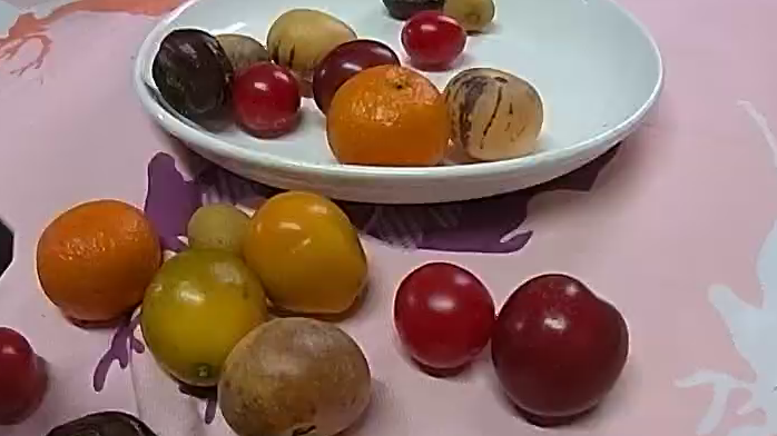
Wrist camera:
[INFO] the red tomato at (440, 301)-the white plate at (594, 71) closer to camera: red tomato
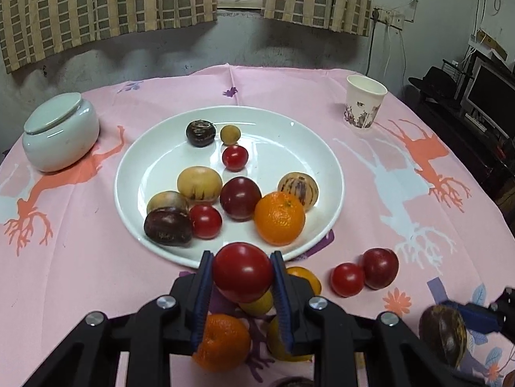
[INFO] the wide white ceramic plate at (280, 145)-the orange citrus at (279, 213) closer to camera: orange citrus
